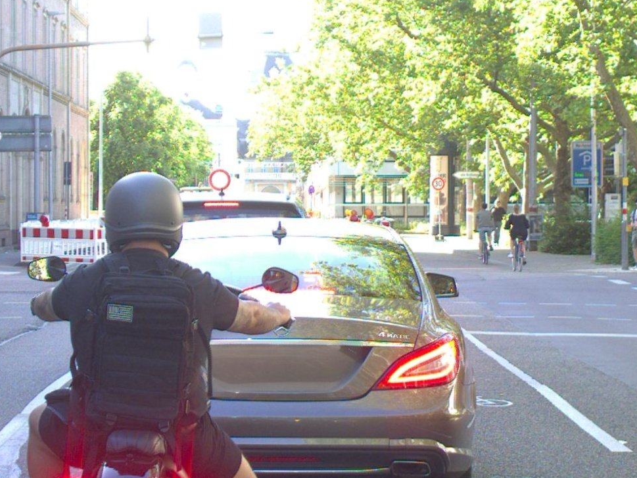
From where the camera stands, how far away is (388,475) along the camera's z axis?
32.6 ft

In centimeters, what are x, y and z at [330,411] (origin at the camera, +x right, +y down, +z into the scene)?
(5, 76, 996)

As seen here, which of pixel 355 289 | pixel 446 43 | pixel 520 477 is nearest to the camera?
pixel 355 289

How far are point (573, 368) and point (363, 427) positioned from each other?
455 inches

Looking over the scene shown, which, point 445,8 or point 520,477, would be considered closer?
point 520,477

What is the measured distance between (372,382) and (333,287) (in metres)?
0.50

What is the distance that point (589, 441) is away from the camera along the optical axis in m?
14.7

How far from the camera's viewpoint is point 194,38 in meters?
54.0

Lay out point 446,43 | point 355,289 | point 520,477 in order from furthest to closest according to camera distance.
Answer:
point 446,43
point 520,477
point 355,289

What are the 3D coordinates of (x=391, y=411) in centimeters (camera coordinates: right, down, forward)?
(32, 75, 990)

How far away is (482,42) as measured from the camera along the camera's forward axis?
72.4 metres

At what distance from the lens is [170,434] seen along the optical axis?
700 centimetres

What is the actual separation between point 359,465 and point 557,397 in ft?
27.5

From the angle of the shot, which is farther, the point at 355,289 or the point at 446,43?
the point at 446,43

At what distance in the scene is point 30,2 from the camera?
241ft

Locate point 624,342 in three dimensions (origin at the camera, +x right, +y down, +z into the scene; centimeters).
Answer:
(349, 117, 2567)

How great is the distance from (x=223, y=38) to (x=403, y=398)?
44.8 m

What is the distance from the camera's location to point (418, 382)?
32.7 ft

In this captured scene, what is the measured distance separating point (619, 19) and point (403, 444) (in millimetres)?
51886

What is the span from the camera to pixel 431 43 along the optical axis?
260 ft

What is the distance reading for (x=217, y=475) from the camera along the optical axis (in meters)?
7.21

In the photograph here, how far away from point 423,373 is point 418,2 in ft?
221
